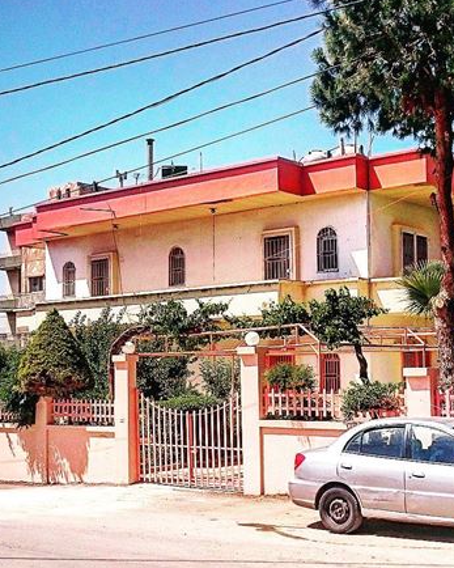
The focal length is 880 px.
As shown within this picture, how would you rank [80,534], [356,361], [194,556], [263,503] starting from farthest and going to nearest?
[356,361] → [263,503] → [80,534] → [194,556]

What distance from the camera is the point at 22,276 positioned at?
4650 cm

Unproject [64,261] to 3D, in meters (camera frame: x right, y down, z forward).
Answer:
(-6.49, -0.91, 35.61)

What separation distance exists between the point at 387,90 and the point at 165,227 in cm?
1717

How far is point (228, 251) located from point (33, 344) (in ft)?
40.5

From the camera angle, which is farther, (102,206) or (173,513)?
(102,206)

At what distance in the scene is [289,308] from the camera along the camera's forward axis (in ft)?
67.3

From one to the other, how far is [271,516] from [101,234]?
22.9 meters

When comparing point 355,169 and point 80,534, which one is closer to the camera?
point 80,534

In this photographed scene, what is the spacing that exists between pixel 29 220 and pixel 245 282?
1247cm

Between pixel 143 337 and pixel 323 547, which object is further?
pixel 143 337

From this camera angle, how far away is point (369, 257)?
26.8 m

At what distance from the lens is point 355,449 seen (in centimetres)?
1101

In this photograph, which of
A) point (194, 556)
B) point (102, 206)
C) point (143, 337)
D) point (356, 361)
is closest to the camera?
point (194, 556)

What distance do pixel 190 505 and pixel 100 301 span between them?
61.4 feet

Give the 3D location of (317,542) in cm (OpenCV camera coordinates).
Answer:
(110, 315, 1058)

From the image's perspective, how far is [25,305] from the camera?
43.4m

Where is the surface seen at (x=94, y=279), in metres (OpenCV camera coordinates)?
(-5.14, -0.17, 34.56)

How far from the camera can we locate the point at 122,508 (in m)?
14.3

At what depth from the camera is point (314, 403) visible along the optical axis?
1457cm

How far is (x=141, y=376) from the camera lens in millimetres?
22797

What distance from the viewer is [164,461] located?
1669 cm

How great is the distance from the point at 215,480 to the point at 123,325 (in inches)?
550
